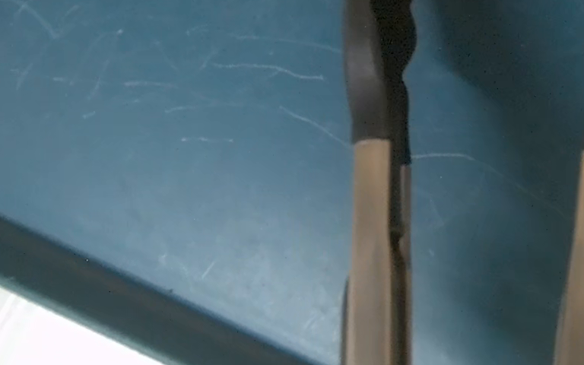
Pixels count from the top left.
Does pixel (x=207, y=223) or pixel (x=550, y=112) sit farther from the camera?
Answer: pixel (x=207, y=223)
Distance of pixel (x=166, y=172) from the lens? A rough figure will do.
Answer: 6 inches
What's the camera depth reading for pixel (x=65, y=320)? A rough figure will do.
Answer: 7 inches
Is it more than 10 inches from the camera to pixel (x=569, y=149)? Write 1 for yes and 0 for no.
Answer: 0
